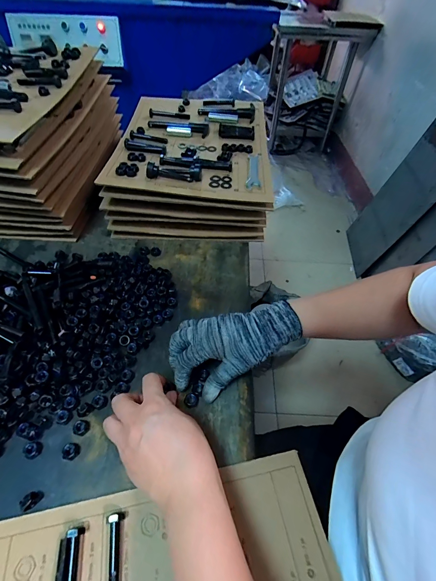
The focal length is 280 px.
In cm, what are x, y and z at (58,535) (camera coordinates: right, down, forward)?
(-15.6, 23.9, 27.0)

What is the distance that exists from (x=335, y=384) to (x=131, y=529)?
100.1cm

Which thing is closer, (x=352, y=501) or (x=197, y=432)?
(x=197, y=432)

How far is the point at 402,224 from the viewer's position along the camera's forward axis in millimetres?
1235

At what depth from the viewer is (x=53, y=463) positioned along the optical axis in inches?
12.29

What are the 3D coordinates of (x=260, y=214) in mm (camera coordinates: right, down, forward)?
(75, -135, 493)

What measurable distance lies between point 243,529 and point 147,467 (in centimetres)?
11.8

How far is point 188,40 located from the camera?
1.217 m

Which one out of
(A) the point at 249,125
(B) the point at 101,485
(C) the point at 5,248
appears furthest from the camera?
(A) the point at 249,125

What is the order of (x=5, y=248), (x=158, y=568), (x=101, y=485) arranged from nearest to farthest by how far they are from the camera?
(x=158, y=568)
(x=101, y=485)
(x=5, y=248)

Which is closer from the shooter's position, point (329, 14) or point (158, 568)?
point (158, 568)

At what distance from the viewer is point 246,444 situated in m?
0.328

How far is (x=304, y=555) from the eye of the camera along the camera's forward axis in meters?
0.266

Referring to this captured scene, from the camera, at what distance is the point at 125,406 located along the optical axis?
29.8cm

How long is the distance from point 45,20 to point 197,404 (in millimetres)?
1547

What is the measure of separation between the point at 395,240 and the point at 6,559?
59.90 inches

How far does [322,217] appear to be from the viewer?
5.952ft

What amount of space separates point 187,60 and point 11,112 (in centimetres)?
125.8

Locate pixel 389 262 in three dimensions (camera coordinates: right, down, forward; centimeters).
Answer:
(79.4, -12.9, 128.7)

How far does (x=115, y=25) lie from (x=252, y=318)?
4.667 ft

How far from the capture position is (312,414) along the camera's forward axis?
1.048 metres

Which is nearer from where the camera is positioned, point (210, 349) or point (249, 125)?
point (210, 349)

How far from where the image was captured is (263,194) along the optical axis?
0.487 metres
